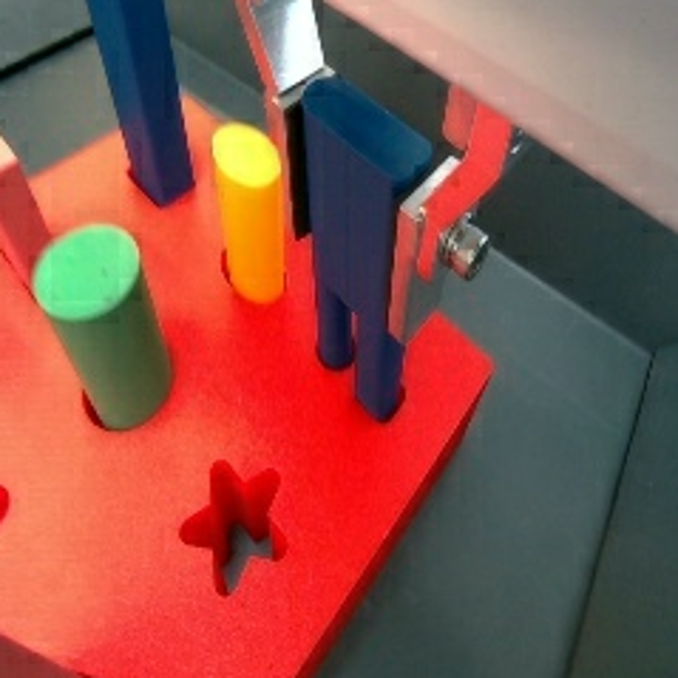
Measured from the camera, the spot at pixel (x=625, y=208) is 0.250 metres away.
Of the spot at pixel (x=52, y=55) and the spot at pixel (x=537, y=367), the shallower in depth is the spot at pixel (x=537, y=367).
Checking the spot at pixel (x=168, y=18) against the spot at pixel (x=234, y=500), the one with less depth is the spot at pixel (x=234, y=500).
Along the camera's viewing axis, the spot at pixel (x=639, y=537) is 0.200 metres out.
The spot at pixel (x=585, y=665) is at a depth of 0.180 metres.
